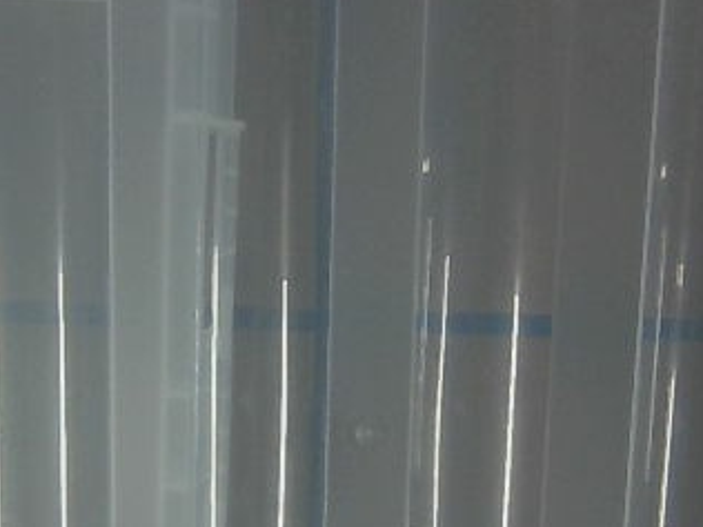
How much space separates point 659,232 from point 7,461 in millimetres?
313

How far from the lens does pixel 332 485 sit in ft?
1.551

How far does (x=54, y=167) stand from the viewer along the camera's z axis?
458 mm

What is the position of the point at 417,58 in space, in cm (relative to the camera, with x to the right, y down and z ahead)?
(2.8, -8.8, 46.3)

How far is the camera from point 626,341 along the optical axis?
1.549 ft

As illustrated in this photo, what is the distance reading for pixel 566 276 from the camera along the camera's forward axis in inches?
18.50

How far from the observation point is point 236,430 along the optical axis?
47.0 cm

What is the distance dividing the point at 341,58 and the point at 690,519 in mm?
263

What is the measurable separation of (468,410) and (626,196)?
0.118 m

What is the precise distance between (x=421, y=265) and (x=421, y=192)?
0.033m

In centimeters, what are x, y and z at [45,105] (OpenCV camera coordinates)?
(-13.4, -6.9, 45.6)

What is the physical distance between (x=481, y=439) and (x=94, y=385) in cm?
17.9

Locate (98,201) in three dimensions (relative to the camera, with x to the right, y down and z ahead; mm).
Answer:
(-112, -27, 459)

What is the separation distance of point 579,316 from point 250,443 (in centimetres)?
16.0

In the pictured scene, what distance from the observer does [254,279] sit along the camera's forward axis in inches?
18.37

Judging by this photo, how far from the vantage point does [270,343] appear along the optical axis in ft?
1.537

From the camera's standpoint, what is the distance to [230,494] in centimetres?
47.2

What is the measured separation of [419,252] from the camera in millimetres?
468
